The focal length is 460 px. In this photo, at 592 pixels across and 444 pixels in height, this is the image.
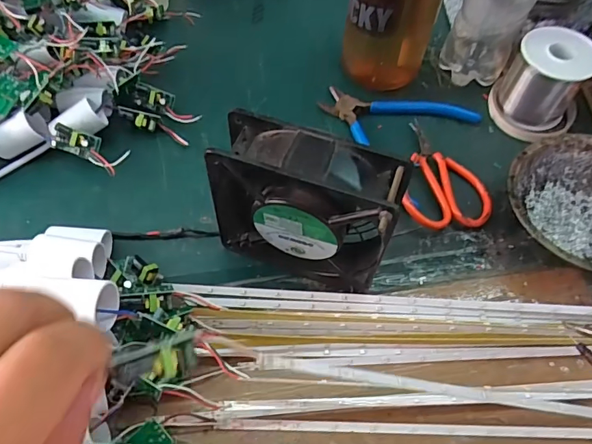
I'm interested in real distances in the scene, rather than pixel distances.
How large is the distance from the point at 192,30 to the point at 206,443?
41.6 cm

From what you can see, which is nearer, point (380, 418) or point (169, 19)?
point (380, 418)

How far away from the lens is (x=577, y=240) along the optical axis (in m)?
0.380

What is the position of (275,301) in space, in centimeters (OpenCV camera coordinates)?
(-1.5, 6.0, 34.4)

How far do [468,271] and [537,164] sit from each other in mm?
115

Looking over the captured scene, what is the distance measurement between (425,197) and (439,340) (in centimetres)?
13.2

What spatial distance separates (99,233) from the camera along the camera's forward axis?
0.345 m

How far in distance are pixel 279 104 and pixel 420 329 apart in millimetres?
252

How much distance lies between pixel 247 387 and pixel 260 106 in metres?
0.268

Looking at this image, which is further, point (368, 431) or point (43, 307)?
point (368, 431)

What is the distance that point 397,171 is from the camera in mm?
275

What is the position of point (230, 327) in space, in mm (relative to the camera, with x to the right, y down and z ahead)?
(-46, 74, 320)

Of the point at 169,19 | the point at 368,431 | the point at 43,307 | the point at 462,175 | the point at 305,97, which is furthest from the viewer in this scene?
the point at 169,19

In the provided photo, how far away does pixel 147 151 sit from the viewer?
0.419 metres

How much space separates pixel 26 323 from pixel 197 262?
229 millimetres

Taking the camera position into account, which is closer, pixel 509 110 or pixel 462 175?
pixel 462 175

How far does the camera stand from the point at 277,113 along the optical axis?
0.451 meters

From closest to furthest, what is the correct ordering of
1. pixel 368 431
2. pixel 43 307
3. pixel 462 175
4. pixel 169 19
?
pixel 43 307 < pixel 368 431 < pixel 462 175 < pixel 169 19

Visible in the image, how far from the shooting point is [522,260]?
14.86 inches

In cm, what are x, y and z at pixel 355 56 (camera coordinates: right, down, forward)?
(5.9, -16.4, 46.6)

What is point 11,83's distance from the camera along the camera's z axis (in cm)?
38.3

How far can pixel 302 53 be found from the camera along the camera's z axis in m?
0.489

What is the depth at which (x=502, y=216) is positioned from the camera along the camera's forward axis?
39.9 centimetres
